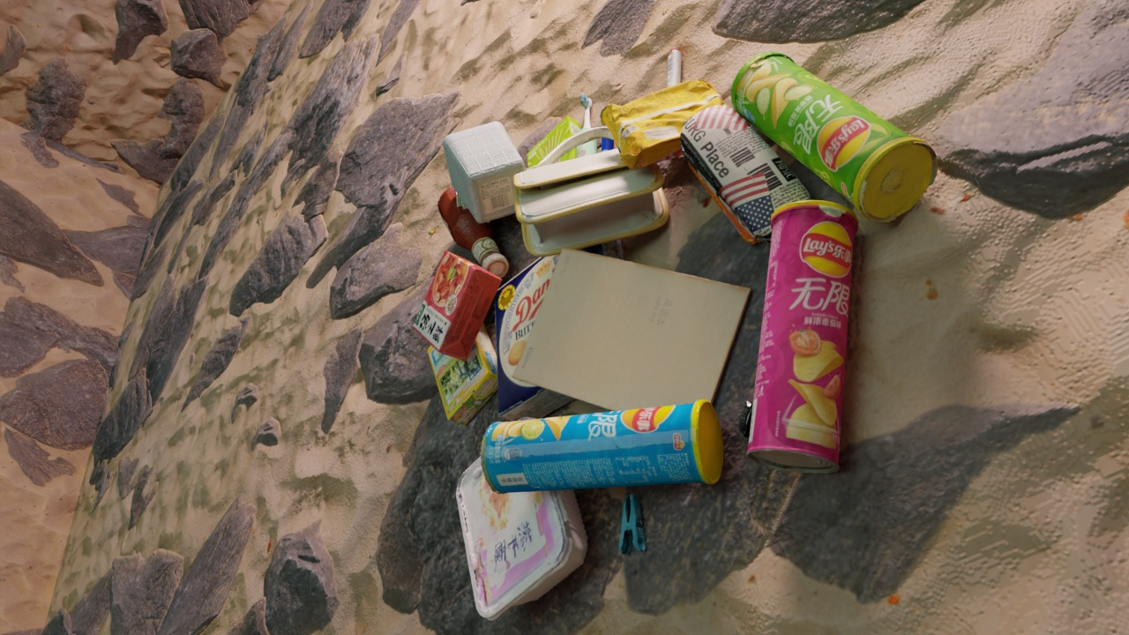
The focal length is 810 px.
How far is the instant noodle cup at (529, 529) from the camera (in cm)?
82.5
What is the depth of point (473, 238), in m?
1.093
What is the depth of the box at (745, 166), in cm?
76.6
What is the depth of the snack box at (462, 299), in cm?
103.4
